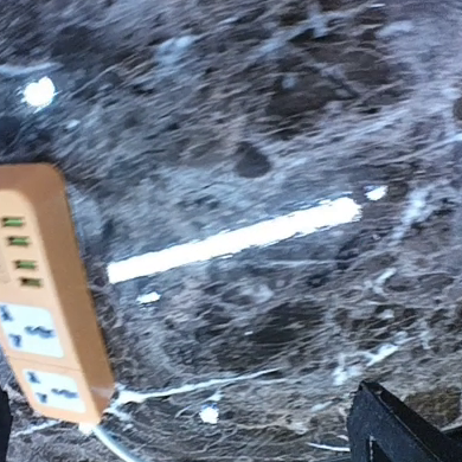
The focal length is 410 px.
Question: Looking at the image, does the plug seen at x=10, y=217 sit to the right of the end effector? Write 1 for yes and 0 for no.
Answer: 0

Question: up or down in the cam view to aim at the plug seen at x=10, y=217
Answer: Up

Question: The plug seen at x=10, y=217: still ahead of the fingertips after they advance 7 in in the direction they face? Write 1 for yes and 0 for no.
Answer: 0

